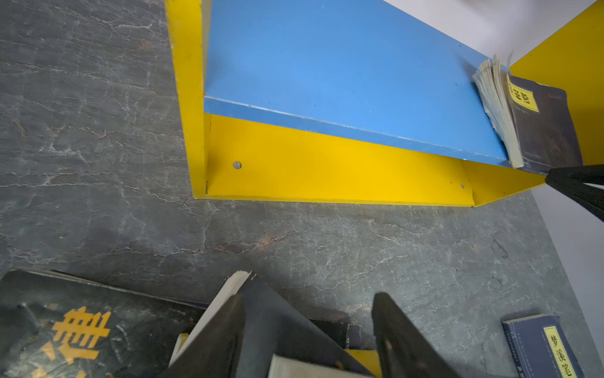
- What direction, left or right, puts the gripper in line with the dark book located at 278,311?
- left
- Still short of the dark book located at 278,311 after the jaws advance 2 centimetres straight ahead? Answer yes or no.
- yes
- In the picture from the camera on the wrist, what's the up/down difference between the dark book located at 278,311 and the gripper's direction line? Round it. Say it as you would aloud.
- five centimetres down
